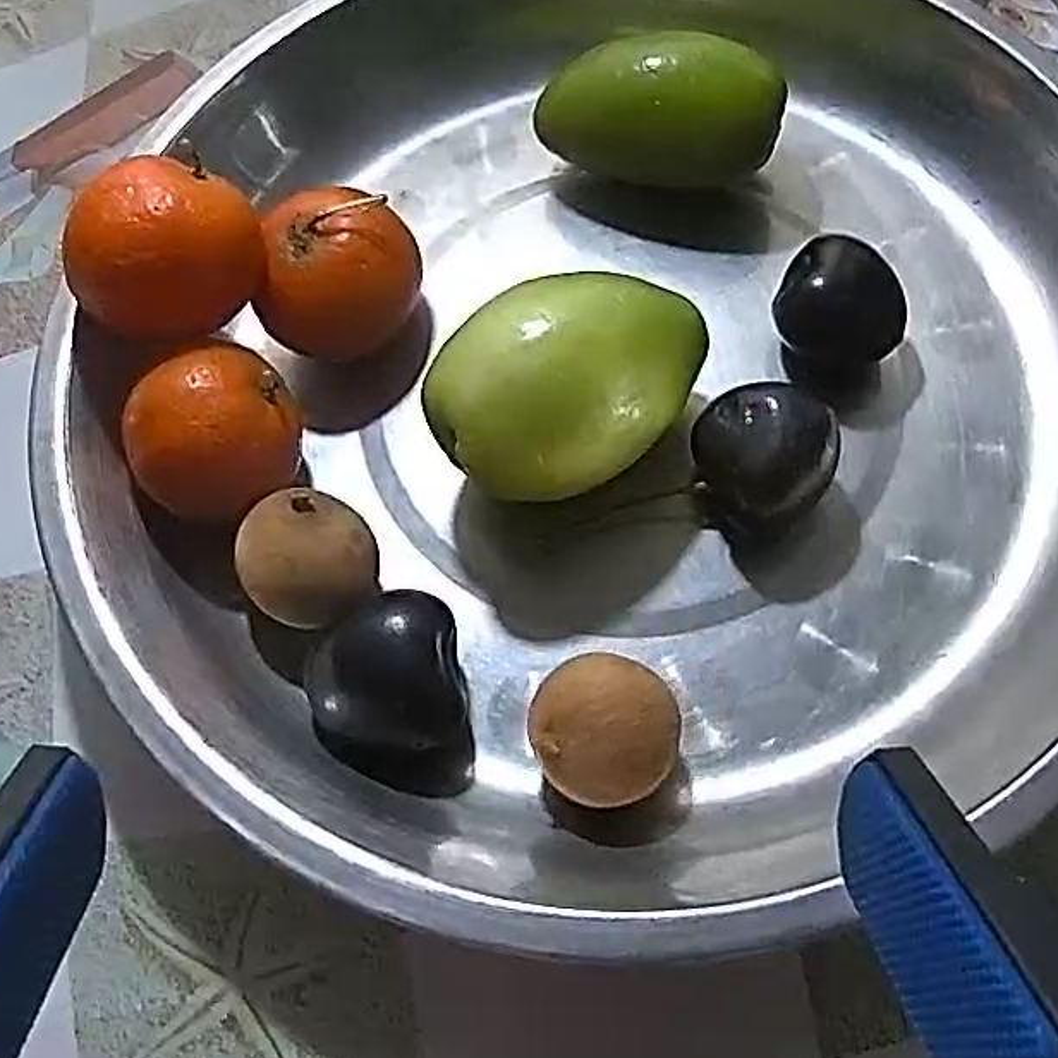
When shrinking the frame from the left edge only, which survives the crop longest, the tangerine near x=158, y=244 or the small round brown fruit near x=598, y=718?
the small round brown fruit
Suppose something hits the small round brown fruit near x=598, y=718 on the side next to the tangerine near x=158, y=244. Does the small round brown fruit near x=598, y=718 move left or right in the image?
right
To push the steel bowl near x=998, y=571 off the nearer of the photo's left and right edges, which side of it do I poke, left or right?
left
